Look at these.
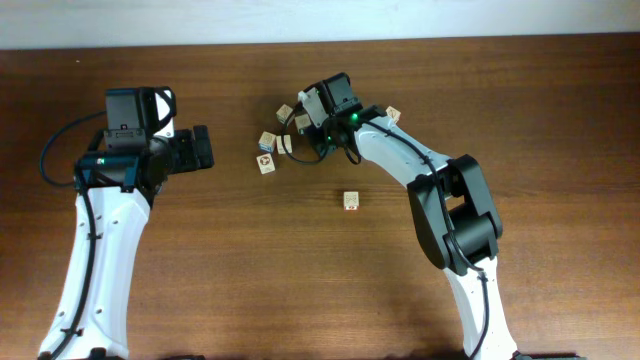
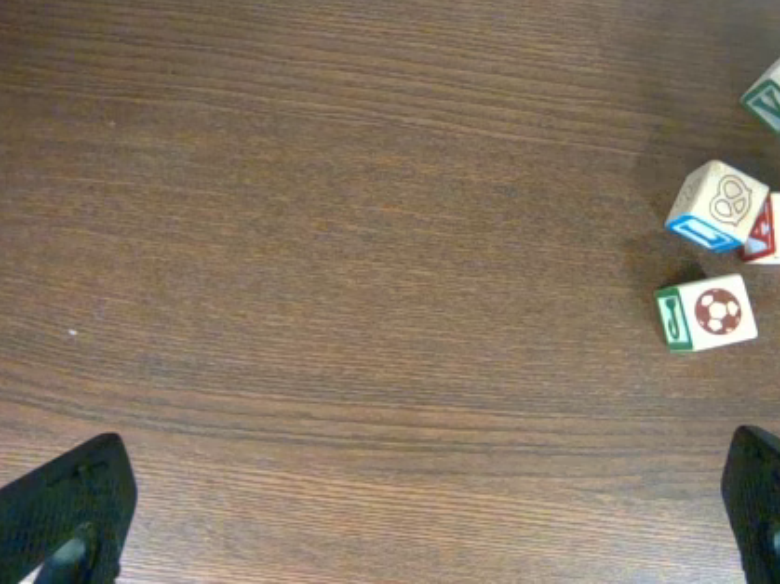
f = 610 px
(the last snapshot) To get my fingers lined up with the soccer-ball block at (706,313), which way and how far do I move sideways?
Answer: Right: 12.4 centimeters.
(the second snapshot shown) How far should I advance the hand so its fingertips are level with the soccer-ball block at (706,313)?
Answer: About 16.1 centimeters.
